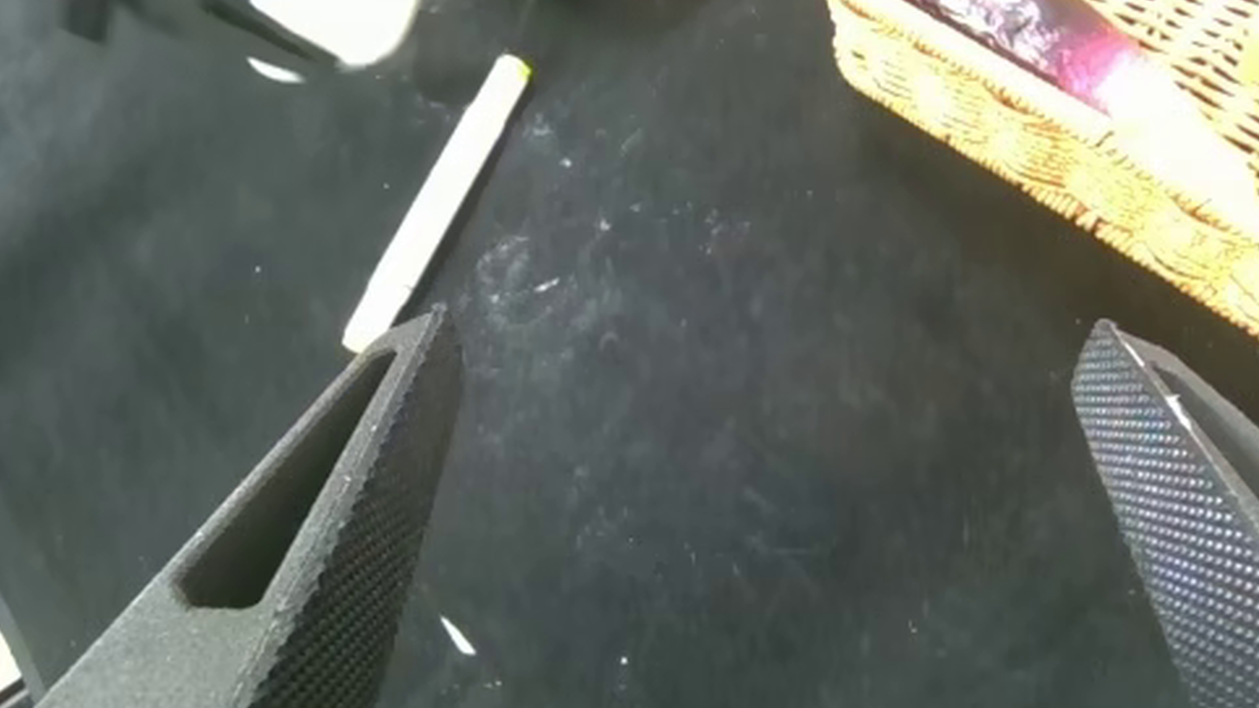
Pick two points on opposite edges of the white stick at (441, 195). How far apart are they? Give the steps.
Real span: about 15.5 cm
Opposite edges: (353, 351), (518, 60)
Apparent span = sqrt((518 - 353)^2 + (351 - 60)^2) = 335 px
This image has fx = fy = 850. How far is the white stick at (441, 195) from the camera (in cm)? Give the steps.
Distance = focal length * real span / apparent span = 850 * 15.5 / 335 = 39.3 cm
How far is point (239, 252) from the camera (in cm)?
44.1
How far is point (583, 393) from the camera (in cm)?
34.9
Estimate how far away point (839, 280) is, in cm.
32.1
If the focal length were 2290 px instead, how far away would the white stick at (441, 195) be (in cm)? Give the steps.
Distance = focal length * real span / apparent span = 2290 * 15.5 / 335 = 106.0 cm
